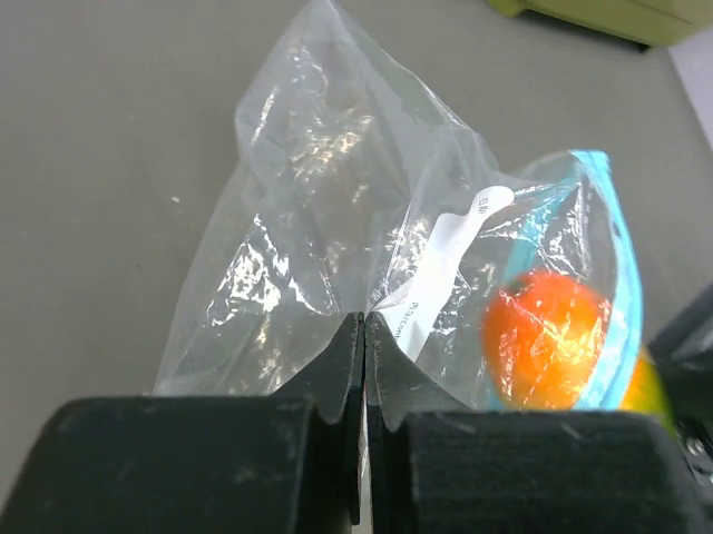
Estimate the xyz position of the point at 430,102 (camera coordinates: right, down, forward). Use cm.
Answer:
(5.0, -12.0, 31.7)

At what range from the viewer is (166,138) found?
0.714ft

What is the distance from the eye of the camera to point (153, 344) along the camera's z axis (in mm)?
194

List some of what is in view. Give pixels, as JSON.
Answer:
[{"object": "peach-orange round fruit", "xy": [546, 335]}]

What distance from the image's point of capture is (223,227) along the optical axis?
0.727 ft

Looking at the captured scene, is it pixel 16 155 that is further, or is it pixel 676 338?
pixel 676 338

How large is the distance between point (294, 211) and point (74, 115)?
4.41 inches

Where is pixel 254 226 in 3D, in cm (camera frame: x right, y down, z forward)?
(-5.6, -2.2, 22.8)

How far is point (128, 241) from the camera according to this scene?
19.9 centimetres

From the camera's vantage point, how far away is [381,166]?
0.866 ft

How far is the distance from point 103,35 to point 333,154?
0.426 ft

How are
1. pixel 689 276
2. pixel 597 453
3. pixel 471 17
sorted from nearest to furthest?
pixel 597 453
pixel 471 17
pixel 689 276

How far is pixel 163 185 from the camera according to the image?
21.2 centimetres

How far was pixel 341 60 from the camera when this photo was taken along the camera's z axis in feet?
0.924

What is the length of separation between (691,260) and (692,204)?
77 mm

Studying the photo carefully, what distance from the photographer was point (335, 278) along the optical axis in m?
0.237

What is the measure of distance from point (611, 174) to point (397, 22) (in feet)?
0.840

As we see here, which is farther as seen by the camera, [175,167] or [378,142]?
[378,142]
